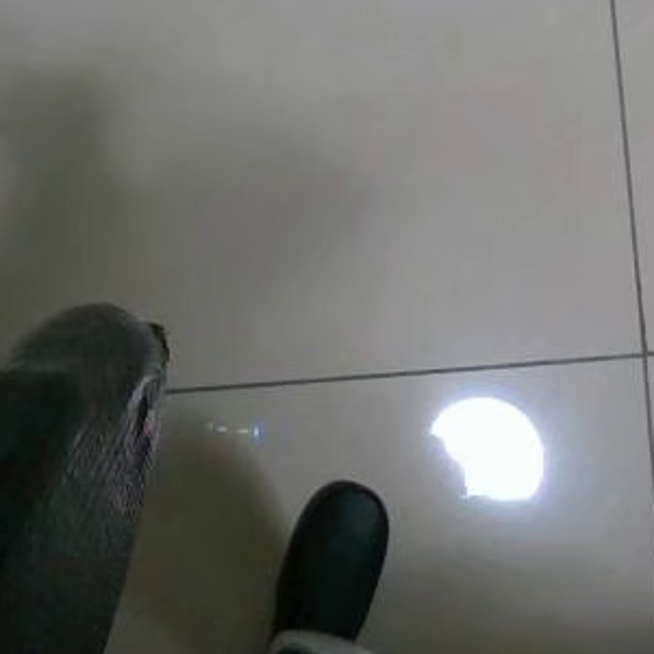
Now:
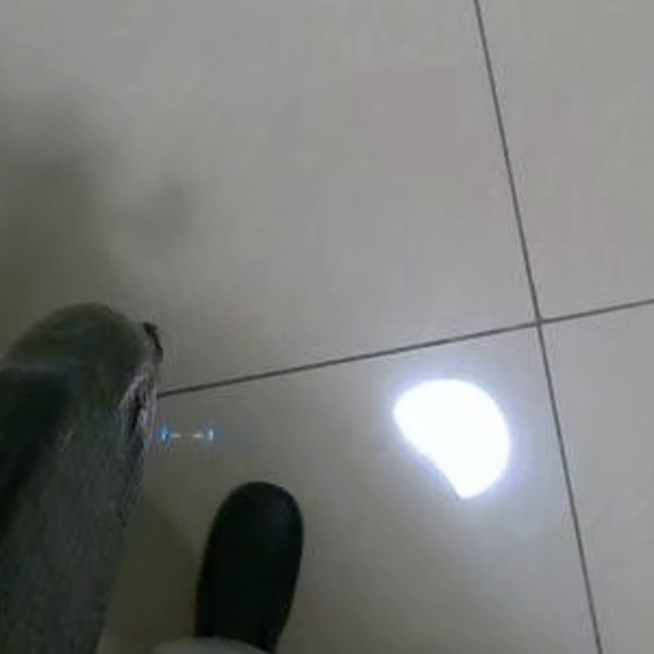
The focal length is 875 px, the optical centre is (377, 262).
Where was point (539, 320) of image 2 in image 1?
[646, 352]
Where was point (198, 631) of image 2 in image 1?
[275, 623]
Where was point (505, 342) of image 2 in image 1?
[607, 369]
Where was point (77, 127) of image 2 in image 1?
[208, 110]
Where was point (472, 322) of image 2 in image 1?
[577, 346]
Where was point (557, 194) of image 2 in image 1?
out of view
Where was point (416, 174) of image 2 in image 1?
[536, 192]
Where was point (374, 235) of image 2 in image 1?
[489, 248]
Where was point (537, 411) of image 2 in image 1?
[633, 443]
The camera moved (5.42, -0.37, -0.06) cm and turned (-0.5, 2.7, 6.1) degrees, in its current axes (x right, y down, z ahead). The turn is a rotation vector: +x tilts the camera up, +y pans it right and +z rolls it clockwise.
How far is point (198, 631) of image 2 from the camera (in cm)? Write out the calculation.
Match in image 1: (275, 623)
Lens distortion: small
Without the rotation = (275, 623) rotated by (0.5, -2.7, -6.1) degrees = (272, 627)
Shift in x = 272 − 198 = 74 px
Pixels from centre = 272 − 377 = -105 px
Depth = (focal length × move right − pixels from centre × move ahead) / shift = (875 × 5.42 − (-105) × (-0.06)) / 74 = (4742.5 − 6.3) / 74 = 4736.2 / 74 = 64.0 cm
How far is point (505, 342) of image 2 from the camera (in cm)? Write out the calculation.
Match in image 1: (607, 369)
Lens distortion: small
Without the rotation = (607, 369) rotated by (0.5, -2.7, -6.1) degrees = (573, 338)
Shift in x = 573 − 505 = 68 px
Pixels from centre = 573 − 377 = 196 px
Depth = (focal length × move right − pixels from centre × move ahead) / shift = (875 × 5.42 − 196 × (-0.06)) / 68 = (4742.5 − (-11.76)) / 68 = 4754.26 / 68 = 69.9 cm
